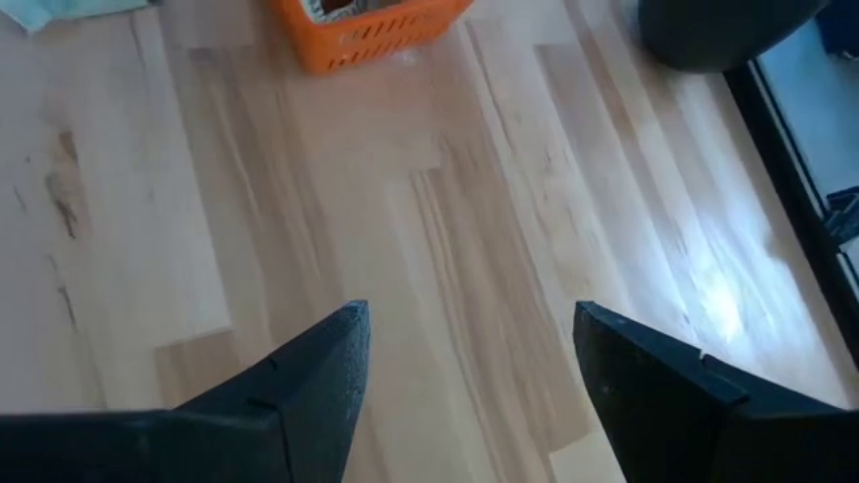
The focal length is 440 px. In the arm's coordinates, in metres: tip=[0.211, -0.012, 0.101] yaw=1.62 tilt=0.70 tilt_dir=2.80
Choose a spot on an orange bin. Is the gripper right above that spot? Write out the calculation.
Orange bin: at (338, 44)
Spot straight below the gripper: (385, 340)
Offset right in the picture ≈ -0.034 m
Offset up in the picture ≈ 0.141 m
Picture right, in the arm's axes = (cos(yaw), sin(yaw)) = (cos(1.62), sin(1.62)) = (-0.049, 0.999)
Picture up, in the arm's axes = (-sin(yaw), cos(yaw)) = (-0.999, -0.049)
Move = offset right · picture right + offset up · picture up = -0.034 · (-0.049, 0.999) + 0.141 · (-0.999, -0.049) = (-0.139, -0.041) m
New position = tip + move = (0.211, -0.012) + (-0.139, -0.041) = (0.072, -0.053) m
Distance to move = √((-0.139)² + (-0.041)²) = 0.145 m
Lined up (within 0.02 m)? 0.145 ≥ 0.02, so no
